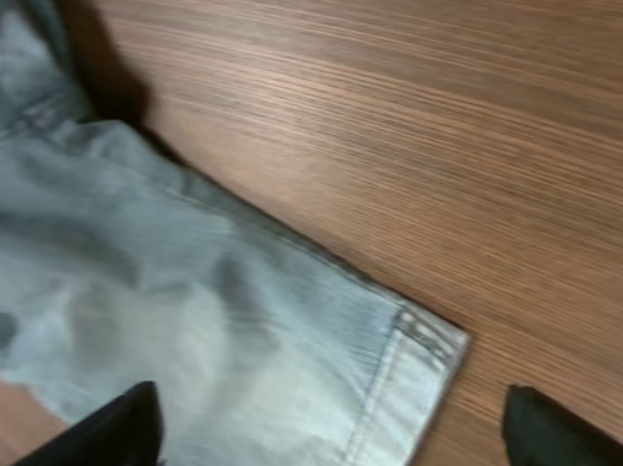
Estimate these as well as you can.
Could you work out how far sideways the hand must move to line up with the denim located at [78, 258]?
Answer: 19.0 cm to the left, roughly.
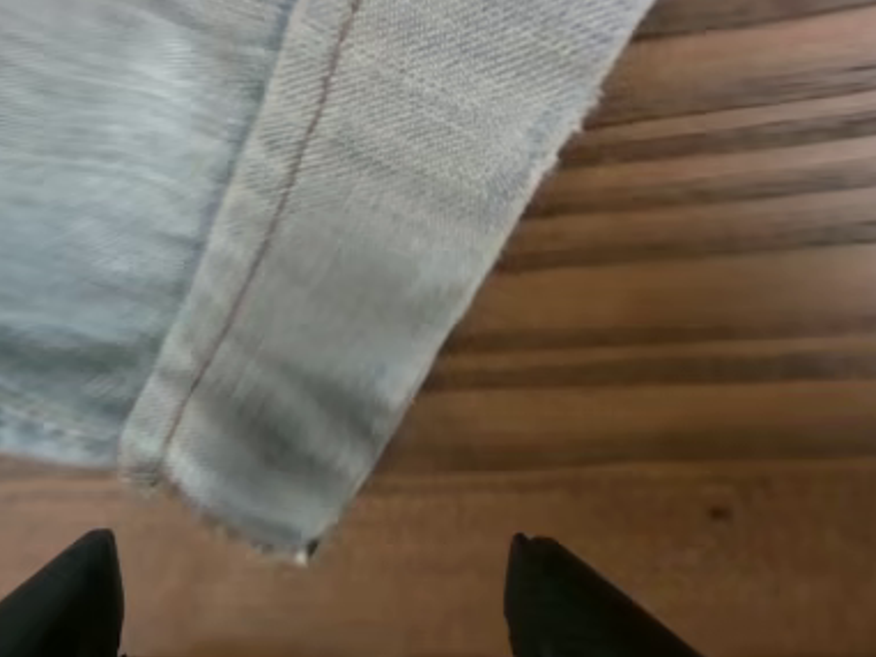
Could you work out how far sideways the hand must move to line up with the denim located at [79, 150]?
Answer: 3.1 cm to the left, roughly.
